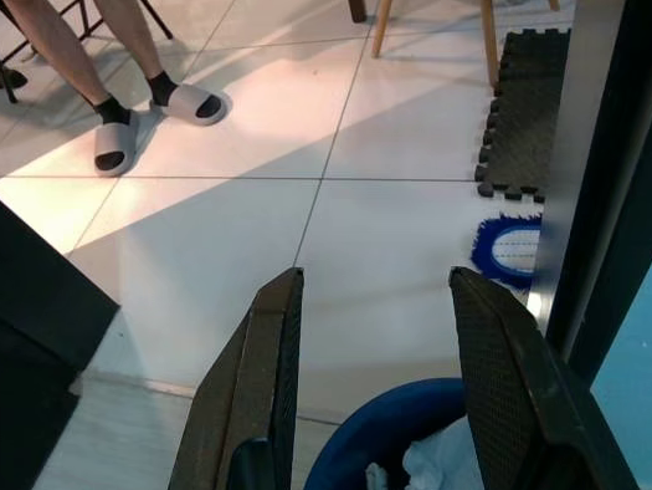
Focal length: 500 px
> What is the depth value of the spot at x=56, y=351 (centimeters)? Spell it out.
Eighty-eight centimetres
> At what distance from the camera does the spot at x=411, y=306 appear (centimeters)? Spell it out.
Eighty-seven centimetres
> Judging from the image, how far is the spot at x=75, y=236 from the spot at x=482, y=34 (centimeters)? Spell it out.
One hundred eleven centimetres
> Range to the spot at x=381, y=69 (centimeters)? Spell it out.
One hundred twenty-eight centimetres
